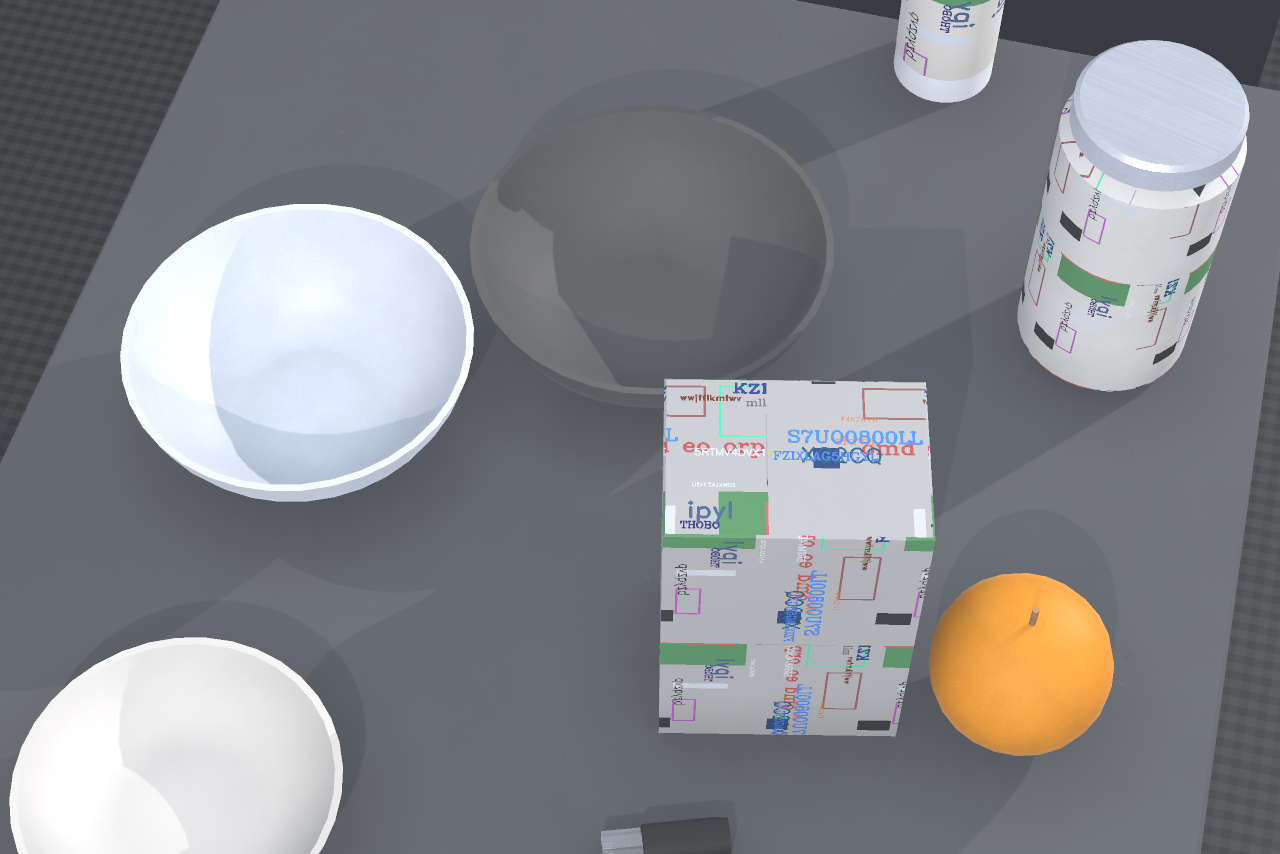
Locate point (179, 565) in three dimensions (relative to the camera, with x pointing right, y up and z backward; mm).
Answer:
(-186, -56, -973)

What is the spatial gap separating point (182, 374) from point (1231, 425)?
1.439ft

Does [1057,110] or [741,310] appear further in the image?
[1057,110]

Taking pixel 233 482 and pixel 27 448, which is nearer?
pixel 233 482

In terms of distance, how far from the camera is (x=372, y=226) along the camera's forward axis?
1011 millimetres

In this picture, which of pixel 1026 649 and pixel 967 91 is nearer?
pixel 1026 649

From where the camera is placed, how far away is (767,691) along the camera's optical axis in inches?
35.48

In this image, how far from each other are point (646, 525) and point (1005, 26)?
2.067 ft

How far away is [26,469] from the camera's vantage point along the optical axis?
3.275 ft

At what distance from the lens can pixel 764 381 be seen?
0.842 meters

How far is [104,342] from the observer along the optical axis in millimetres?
1034

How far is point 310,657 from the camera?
95.0 cm

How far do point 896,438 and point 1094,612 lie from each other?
5.07 inches

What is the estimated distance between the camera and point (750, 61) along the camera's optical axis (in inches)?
44.20

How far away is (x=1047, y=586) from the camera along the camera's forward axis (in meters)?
0.901

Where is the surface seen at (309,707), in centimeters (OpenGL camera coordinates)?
(-12.5, -10.6, -90.9)

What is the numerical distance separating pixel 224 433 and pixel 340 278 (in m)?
0.084

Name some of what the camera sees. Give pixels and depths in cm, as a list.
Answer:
- jar (1132,213): 91.6 cm
- box (792,554): 81.7 cm
